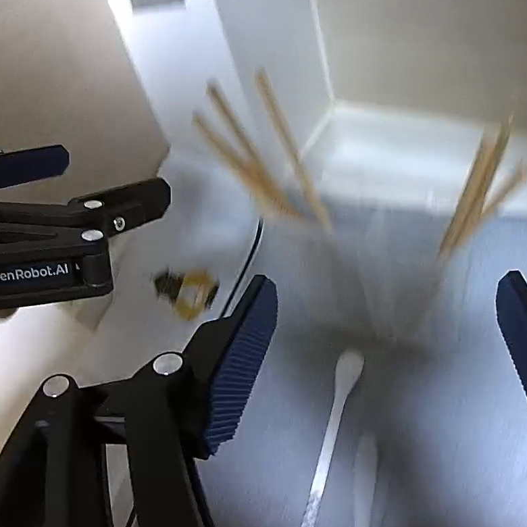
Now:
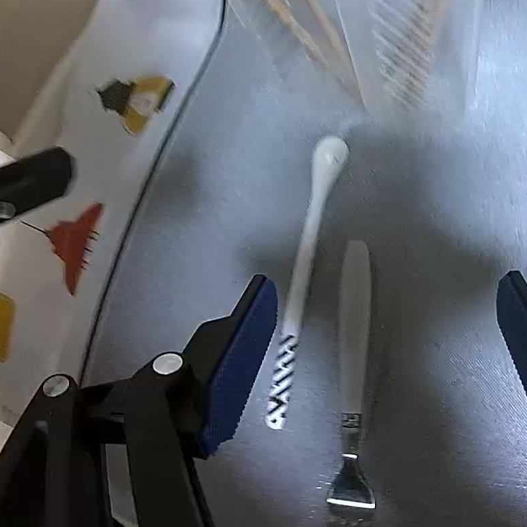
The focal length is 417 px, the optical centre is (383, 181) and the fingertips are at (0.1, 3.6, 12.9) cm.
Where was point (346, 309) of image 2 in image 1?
[358, 479]
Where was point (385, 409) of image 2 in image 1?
out of view
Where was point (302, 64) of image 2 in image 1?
[328, 295]
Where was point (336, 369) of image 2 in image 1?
[349, 519]
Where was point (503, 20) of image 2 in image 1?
[487, 255]
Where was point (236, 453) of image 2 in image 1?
out of view
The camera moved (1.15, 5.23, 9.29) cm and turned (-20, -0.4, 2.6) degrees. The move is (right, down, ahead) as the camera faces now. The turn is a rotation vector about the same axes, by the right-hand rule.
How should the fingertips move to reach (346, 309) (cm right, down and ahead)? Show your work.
Match in image 1: (358, 479)
Lens distortion: large, but it has little effect on this depth
Without the rotation = (358, 479) rotated by (20, 0.4, -2.6) degrees = (373, 298)
Disparity in x = 373 - 346 = 27 px
Pixels from centre = 373 - 383 = -10 px
Depth = (focal length × move right - pixels from centre × move ahead) / disparity = (417 × 1.15 - (-10) × 9.29) / 27 = (479.55 - (-92.9)) / 27 = 572.45 / 27 = 21.2 cm
Right of the camera ≈ -1.9 cm
Down from the camera ≈ 6.8 cm
Offset = (right, down, depth) - fingertips = (-1.9, 6.8, 21.2) - (0.1, 3.6, 12.9) = (-2.0, 3.2, 8.3) cm
Between the fingers? no
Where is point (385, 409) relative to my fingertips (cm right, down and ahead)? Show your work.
Match in image 1: out of view, so can't triangulate
Depth ≈ 19.1 cm
Right of the camera ≈ 0.1 cm
Down from the camera ≈ 11.7 cm
Offset = (right, down, depth) - fingertips = (0.1, 11.7, 19.1) - (0.1, 3.6, 12.9) = (0.0, 8.1, 6.2) cm
Between the fingers? no
